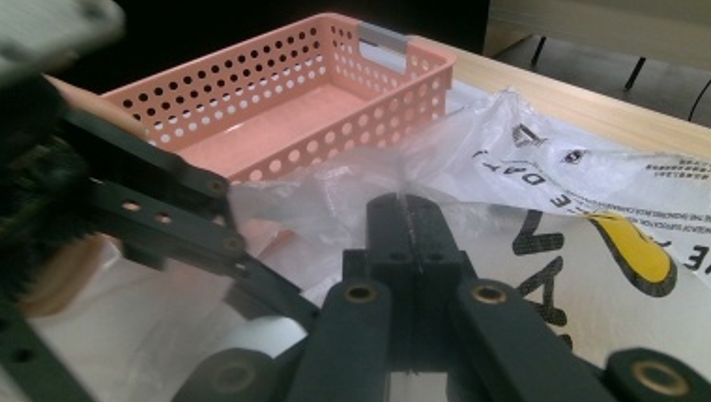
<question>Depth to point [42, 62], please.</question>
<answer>The camera is 0.097 m from point [42, 62].</answer>
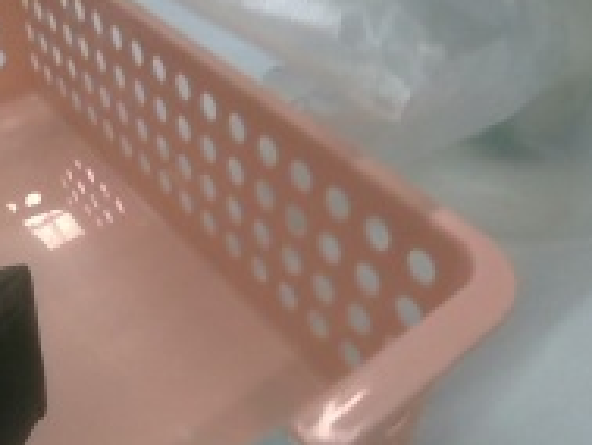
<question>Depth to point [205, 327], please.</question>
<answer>The camera is 0.236 m from point [205, 327].</answer>
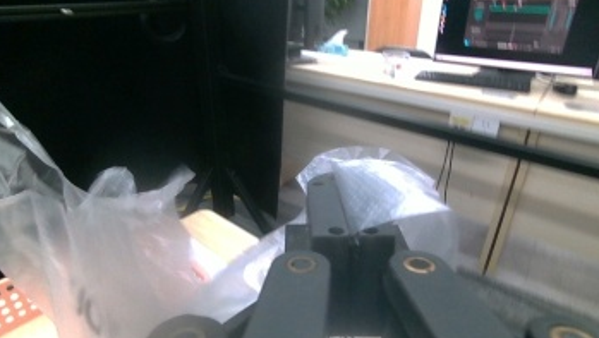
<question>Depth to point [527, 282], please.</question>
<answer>The camera is 1.488 m from point [527, 282].</answer>
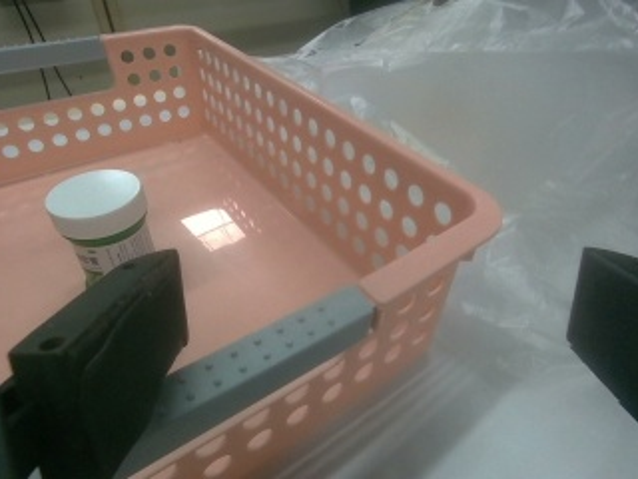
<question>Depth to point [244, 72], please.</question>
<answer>The camera is 0.270 m from point [244, 72].</answer>
